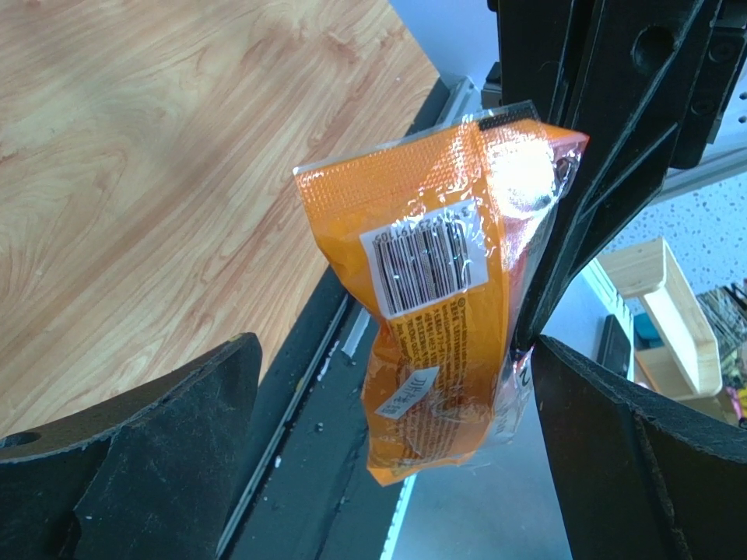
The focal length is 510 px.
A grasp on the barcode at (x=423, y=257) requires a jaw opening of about 1.9 centimetres.
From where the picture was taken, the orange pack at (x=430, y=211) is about 9.9 centimetres away.
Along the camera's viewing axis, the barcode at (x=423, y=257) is 10.2 centimetres out.
